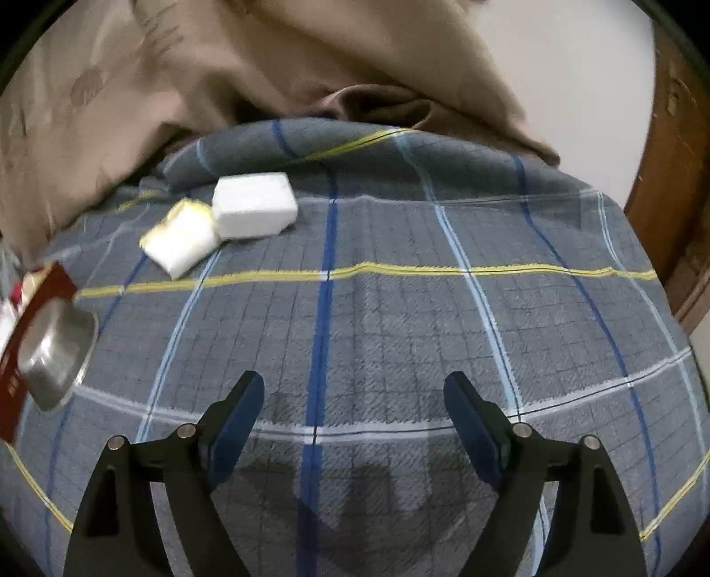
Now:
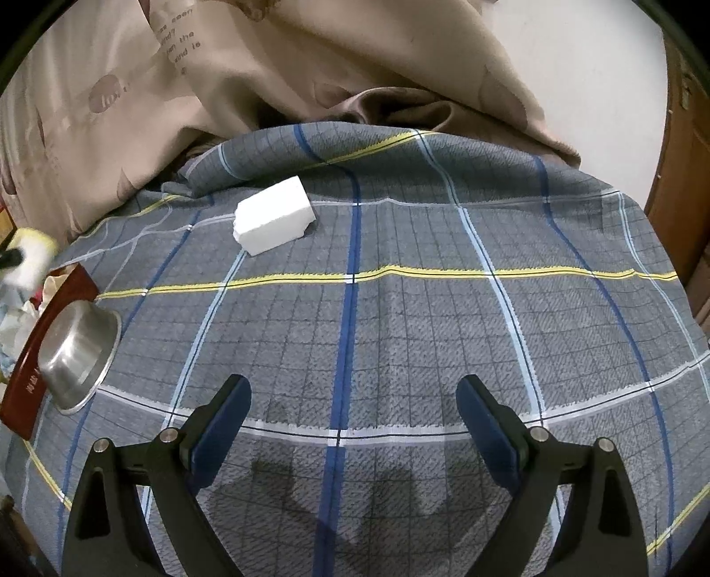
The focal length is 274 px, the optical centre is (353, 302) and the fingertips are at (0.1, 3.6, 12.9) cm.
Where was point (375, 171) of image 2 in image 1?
[352, 168]
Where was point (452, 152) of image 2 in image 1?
[430, 150]
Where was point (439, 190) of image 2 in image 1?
[416, 187]
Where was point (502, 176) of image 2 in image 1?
[480, 175]
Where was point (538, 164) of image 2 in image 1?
[517, 163]
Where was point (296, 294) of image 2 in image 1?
[271, 290]
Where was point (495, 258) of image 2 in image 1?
[471, 256]
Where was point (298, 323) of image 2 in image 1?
[273, 320]
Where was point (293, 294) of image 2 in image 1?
[269, 291]
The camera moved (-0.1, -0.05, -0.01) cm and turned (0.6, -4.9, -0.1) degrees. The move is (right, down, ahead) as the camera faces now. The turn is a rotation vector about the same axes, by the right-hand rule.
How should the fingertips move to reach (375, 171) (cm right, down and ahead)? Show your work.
Match in image 1: (352, 168)
Lens distortion: small
Corrected for the turn = (352, 168) rotated by (-0.6, 4.9, 0.1) degrees = (376, 171)
Disparity in x = 376 − 375 = 1 px, too small to triangulate
Depth by eye ≈ 25.6 cm
Right of the camera ≈ 2.2 cm
Down from the camera ≈ -13.4 cm
Offset = (right, down, depth) − fingertips = (2.2, -13.4, 25.6) − (0.1, 3.6, 12.9) = (2.1, -17.0, 12.7) cm
If I closed now, would that point be between the fingertips? no
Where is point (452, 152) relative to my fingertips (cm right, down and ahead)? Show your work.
Match in image 1: (430, 150)
Lens distortion: too large to triangulate
Depth by eye ≈ 21.1 cm
Right of the camera ≈ 9.0 cm
Down from the camera ≈ -13.7 cm
Offset = (right, down, depth) − fingertips = (9.0, -13.7, 21.1) − (0.1, 3.6, 12.9) = (8.9, -17.3, 8.2) cm
If I closed now, would that point be between the fingertips? no
